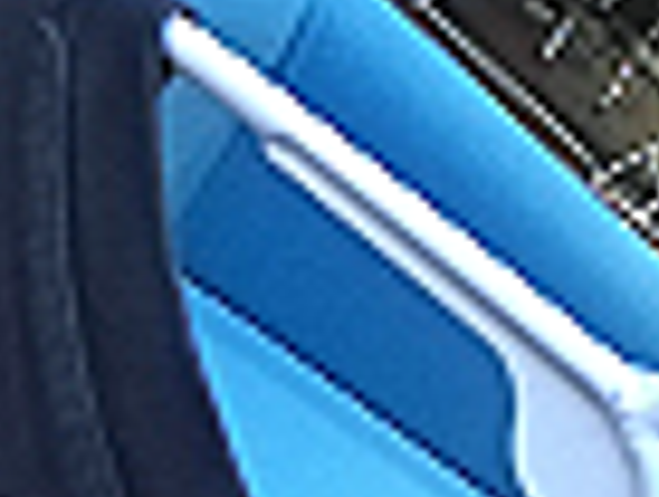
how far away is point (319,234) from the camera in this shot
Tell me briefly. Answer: About 0.897 metres from the camera.
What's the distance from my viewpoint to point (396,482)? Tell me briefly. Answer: 0.905 metres from the camera.
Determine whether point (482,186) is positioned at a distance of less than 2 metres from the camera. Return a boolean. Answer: True
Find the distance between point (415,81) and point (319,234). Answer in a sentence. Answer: My estimate is 0.182 metres.
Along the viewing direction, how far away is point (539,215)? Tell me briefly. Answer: 0.866 metres or so.
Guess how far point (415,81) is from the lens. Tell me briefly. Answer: 0.853 metres from the camera.
